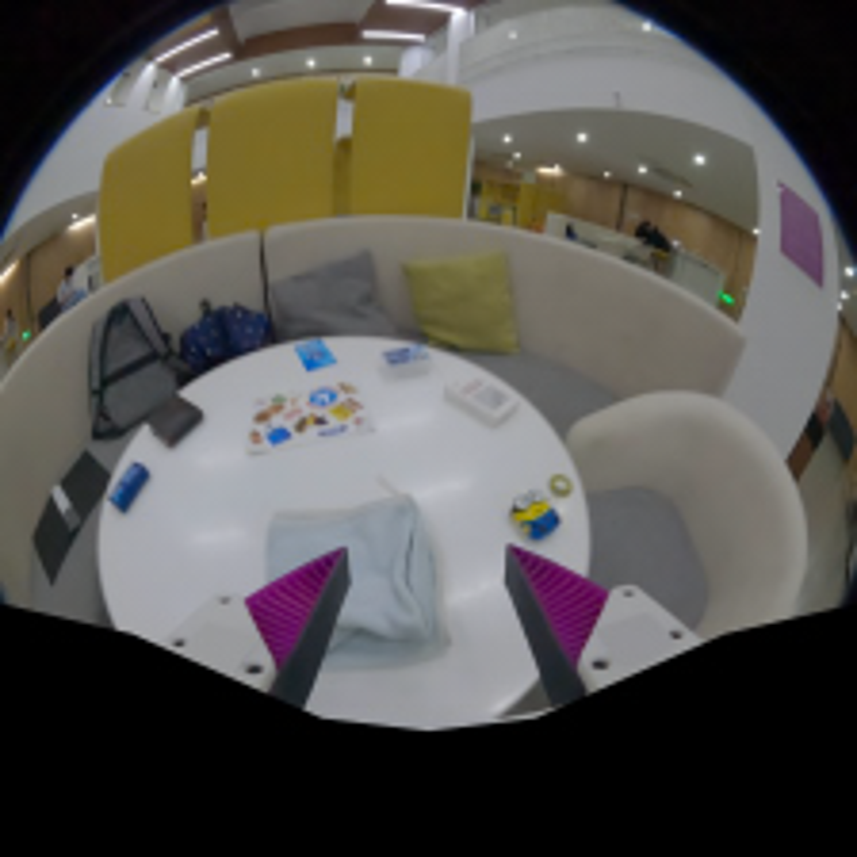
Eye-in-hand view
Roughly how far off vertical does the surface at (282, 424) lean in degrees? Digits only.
90
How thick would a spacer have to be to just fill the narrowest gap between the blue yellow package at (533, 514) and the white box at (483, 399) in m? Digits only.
0.158
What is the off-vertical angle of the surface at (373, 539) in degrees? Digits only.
83
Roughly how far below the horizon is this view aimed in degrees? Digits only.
42
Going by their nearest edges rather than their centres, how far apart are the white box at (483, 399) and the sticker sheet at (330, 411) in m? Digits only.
0.144
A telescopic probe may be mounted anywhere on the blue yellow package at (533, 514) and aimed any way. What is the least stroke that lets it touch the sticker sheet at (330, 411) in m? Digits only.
0.260
